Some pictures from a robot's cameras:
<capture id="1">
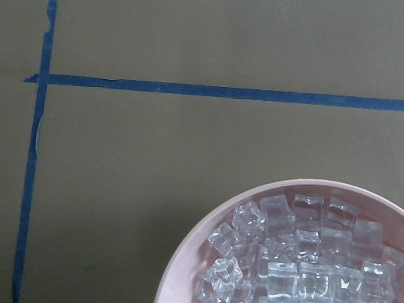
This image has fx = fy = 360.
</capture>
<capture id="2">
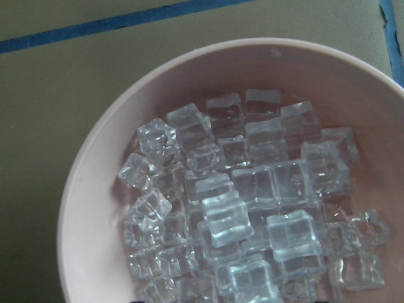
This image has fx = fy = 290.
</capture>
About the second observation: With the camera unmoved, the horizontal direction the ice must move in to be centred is left.
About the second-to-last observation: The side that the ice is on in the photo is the right.
